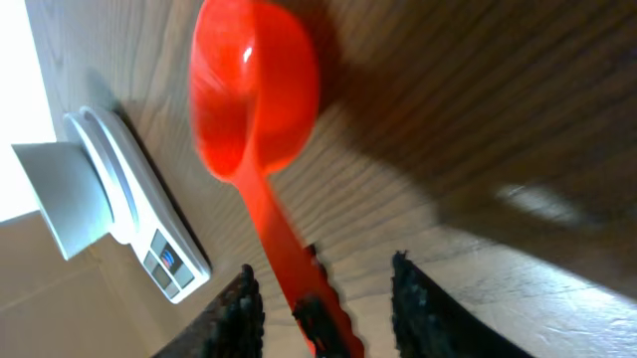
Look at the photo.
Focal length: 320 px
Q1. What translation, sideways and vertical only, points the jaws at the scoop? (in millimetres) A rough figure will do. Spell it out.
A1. left: thirty millimetres and up: forty-seven millimetres

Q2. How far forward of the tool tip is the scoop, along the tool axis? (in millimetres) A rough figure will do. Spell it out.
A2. fifty millimetres

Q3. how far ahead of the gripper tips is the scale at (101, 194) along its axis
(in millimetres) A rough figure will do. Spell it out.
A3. one hundred eighty-nine millimetres

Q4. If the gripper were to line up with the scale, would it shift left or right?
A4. left

